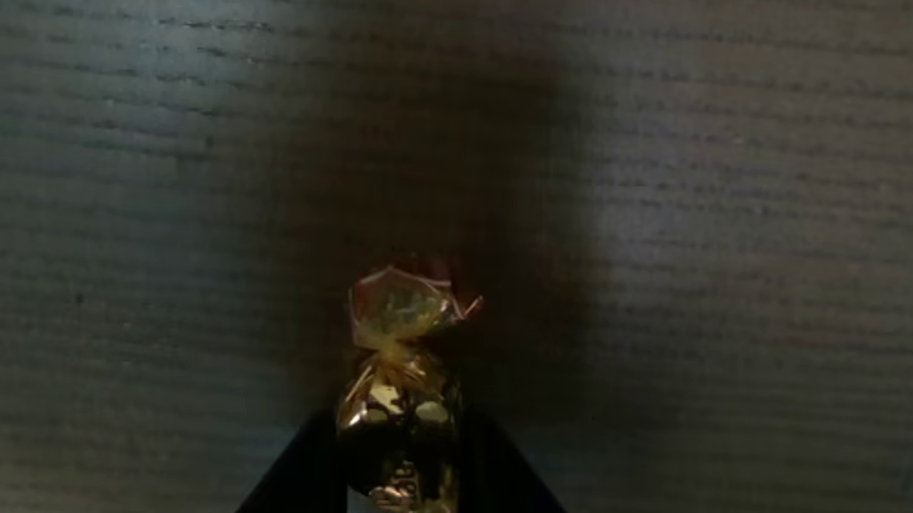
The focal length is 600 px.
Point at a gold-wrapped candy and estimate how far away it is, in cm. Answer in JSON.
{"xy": [409, 298], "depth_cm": 8.4}
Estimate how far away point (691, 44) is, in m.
0.084
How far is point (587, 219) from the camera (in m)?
0.091
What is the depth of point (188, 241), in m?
0.092
